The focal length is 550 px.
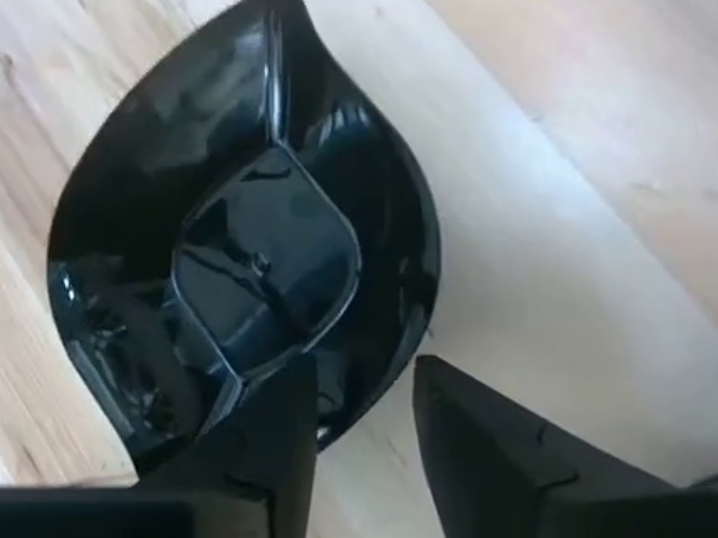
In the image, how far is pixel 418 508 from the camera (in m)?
0.116

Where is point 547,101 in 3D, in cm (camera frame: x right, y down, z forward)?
(3.5, -3.1, 10.6)

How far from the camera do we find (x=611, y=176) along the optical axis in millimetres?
104

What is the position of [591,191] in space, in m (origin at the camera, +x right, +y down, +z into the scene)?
(0.043, -0.014, 0.105)

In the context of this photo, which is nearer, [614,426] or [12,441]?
[614,426]

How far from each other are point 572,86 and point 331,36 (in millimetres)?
49

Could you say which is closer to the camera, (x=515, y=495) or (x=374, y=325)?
(x=515, y=495)

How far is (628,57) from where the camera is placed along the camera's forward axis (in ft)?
0.335

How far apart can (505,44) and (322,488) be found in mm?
100

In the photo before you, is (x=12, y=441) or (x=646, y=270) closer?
(x=646, y=270)

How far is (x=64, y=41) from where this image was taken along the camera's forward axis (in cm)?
13.4

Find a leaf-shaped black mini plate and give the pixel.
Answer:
(264, 265)

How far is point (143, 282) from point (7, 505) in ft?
0.303

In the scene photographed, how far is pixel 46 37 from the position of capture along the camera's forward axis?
5.35 inches

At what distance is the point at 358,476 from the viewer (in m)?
0.119

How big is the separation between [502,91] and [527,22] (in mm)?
13

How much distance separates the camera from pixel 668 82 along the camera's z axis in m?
0.101

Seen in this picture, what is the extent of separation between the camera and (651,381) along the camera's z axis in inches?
4.08
